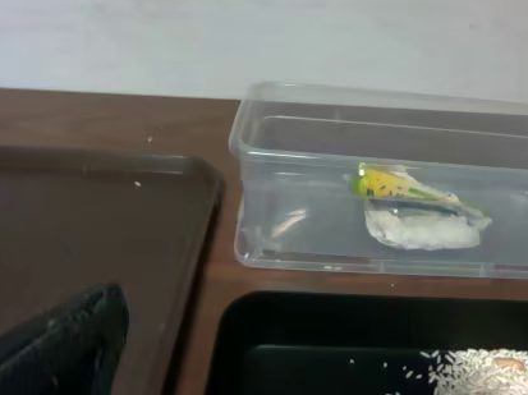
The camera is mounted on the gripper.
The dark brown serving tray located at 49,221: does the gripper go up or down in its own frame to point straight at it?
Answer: down
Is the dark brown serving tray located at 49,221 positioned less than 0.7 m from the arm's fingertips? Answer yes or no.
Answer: yes
